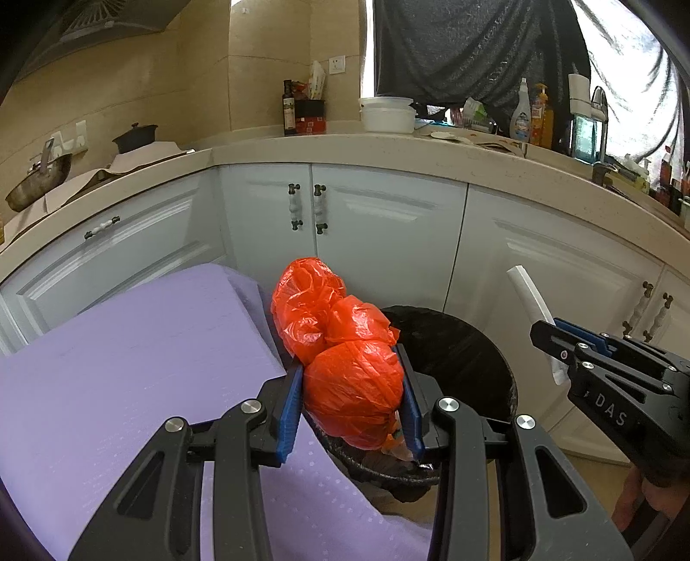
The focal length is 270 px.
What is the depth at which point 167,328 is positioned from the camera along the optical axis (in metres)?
0.26

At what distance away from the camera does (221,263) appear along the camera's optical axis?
2.855 ft

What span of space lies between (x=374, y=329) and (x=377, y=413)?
0.113ft

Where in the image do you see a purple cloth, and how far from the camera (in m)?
[130,380], 0.194 m

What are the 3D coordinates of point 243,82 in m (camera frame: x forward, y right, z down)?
(0.682, -0.381, -0.754)

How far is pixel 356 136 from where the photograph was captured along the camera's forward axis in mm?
424

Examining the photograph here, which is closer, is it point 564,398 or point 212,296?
point 212,296

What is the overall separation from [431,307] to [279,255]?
45.1cm

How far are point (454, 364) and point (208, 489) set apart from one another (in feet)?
1.23

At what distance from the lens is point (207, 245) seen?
796mm

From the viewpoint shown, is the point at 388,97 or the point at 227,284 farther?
the point at 388,97

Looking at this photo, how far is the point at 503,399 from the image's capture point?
274 mm

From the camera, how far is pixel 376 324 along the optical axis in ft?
0.36

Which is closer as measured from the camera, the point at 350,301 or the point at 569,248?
the point at 350,301

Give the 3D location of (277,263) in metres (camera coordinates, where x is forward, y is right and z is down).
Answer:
(0.777, -0.213, -0.079)

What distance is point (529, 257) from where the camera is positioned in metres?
0.38

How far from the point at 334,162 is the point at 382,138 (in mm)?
122

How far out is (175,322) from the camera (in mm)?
275
